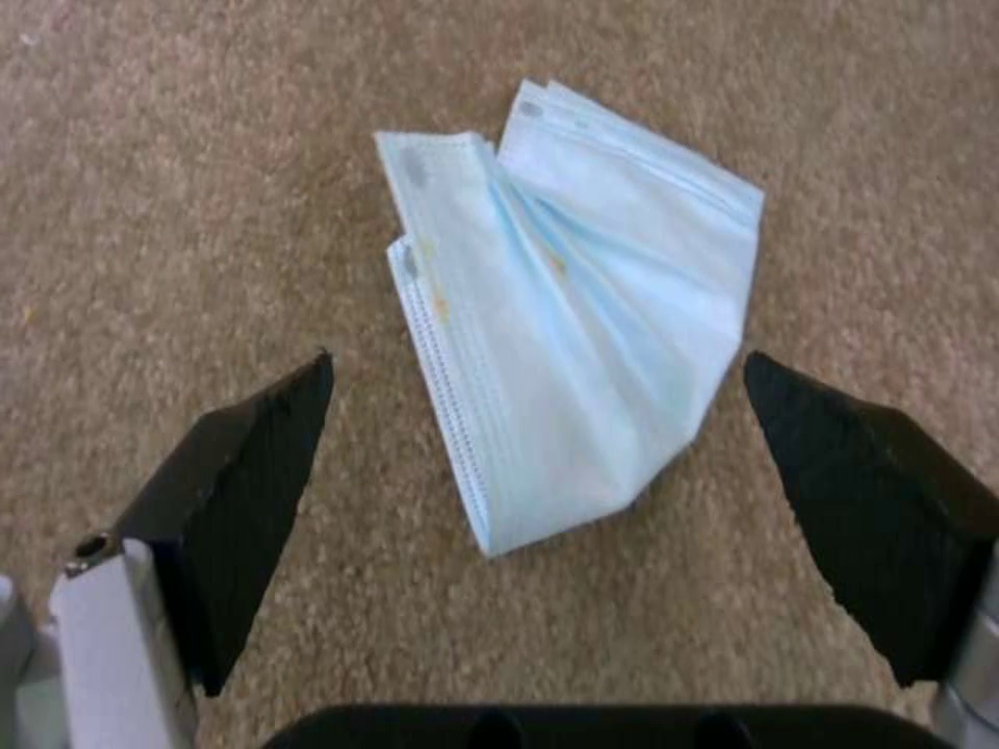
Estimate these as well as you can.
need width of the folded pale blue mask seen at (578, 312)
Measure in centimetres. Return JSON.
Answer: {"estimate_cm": 11}
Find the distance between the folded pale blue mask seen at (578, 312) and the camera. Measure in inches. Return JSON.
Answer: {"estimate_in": 6}
